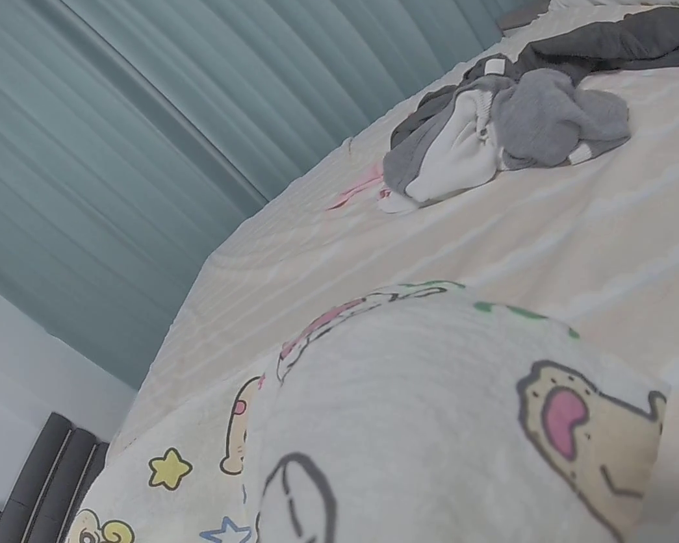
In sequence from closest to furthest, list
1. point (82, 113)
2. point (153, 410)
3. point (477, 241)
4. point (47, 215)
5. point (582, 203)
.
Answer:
point (582, 203) → point (477, 241) → point (153, 410) → point (82, 113) → point (47, 215)

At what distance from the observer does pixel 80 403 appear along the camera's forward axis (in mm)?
1672

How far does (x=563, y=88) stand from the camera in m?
0.324

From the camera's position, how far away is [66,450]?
141.6cm

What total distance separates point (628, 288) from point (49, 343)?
8.506ft

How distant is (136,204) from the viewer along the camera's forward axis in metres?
1.528

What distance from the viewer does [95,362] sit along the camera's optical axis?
1909 mm

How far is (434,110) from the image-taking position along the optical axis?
0.517 m

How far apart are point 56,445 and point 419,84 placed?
263.6cm

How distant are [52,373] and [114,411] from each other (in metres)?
0.485

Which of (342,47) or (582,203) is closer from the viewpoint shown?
(582,203)

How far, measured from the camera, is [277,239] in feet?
2.731

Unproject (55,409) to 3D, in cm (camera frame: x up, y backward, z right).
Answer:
(-74.3, -151.9, -173.6)

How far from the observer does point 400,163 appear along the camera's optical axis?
0.472 m

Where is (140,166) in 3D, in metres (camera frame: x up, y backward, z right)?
(0.529, -1.447, -0.918)

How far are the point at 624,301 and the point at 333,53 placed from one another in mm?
1460

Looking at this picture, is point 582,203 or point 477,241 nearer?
point 582,203

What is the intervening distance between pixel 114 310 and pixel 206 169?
104.8cm

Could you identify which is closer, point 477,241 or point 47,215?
point 477,241

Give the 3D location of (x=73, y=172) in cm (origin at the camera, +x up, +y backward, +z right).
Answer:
(55.4, -139.7, -128.7)

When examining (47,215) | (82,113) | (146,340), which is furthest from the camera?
(146,340)

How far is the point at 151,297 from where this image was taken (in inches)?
70.11

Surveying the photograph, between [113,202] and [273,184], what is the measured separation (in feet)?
2.683
